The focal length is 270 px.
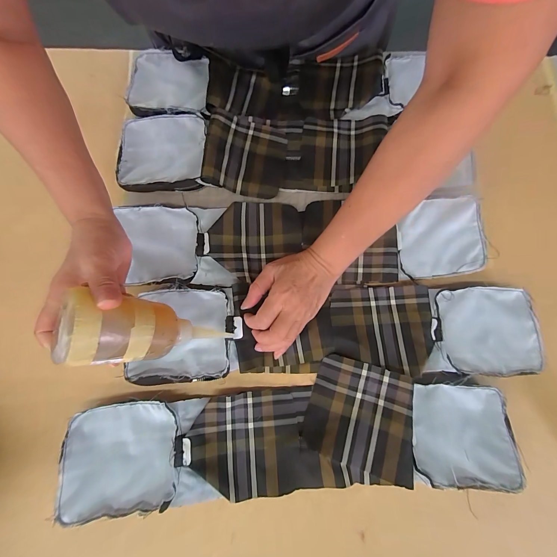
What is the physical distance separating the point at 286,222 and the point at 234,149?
0.138m

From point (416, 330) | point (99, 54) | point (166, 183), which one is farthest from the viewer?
point (99, 54)

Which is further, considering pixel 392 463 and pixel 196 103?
pixel 196 103

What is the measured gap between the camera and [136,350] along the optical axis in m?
0.247

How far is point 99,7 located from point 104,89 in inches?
24.99

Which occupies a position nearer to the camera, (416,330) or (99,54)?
(416,330)

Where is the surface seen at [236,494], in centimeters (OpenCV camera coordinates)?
(-4.9, 25.0, 31.7)

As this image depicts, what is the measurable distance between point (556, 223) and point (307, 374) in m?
0.465

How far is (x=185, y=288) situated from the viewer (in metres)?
0.366

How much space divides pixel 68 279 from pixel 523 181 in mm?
668

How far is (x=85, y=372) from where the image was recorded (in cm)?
39.5

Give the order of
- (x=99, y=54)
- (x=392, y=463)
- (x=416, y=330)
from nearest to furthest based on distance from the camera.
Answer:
(x=392, y=463) < (x=416, y=330) < (x=99, y=54)

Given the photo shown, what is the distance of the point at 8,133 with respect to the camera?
28.0 centimetres

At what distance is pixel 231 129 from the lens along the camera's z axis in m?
0.411

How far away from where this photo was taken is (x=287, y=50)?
36.6cm

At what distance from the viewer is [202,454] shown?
32.1 centimetres

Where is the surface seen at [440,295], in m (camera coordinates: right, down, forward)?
(0.219, 0.023, 0.370)

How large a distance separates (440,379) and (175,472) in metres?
0.338

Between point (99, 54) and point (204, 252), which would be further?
point (99, 54)

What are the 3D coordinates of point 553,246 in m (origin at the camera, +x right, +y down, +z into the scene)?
(0.440, -0.052, 0.438)

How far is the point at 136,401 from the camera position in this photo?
33.5 centimetres

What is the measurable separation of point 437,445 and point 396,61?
56.8 cm

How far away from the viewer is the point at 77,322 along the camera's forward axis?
0.213 metres
